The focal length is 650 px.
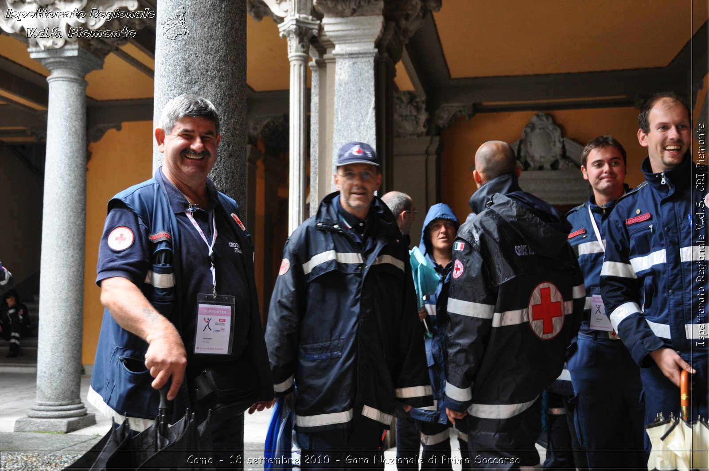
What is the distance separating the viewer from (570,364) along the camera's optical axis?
11.9 ft

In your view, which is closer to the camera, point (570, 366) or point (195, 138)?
point (195, 138)

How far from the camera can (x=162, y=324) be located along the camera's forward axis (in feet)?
6.48

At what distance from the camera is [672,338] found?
2602 millimetres

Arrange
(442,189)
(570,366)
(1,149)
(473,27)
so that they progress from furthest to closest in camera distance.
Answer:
(1,149) → (442,189) → (473,27) → (570,366)

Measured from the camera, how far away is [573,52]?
998cm

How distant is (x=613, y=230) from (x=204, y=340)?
6.13 ft

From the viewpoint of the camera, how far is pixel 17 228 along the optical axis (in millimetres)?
14695

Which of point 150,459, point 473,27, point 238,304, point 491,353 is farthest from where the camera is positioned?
point 473,27

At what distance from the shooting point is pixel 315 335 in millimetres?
2926

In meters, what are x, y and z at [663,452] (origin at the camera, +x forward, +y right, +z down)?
(2.36, 1.13, 0.79)

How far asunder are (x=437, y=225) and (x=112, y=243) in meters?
2.62

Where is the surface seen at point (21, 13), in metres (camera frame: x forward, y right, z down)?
(7.41, -3.83, -2.55)

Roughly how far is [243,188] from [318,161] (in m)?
3.40

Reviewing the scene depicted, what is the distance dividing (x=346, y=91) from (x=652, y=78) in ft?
23.7

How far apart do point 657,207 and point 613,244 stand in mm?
248

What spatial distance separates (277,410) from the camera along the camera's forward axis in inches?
121

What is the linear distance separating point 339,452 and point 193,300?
42.7 inches

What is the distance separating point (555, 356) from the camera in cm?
304

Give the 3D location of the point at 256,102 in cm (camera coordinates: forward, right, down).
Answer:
(1248, -189, -258)

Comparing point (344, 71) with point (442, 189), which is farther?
point (442, 189)

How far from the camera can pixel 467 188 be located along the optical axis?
39.1 ft

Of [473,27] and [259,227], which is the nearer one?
[473,27]
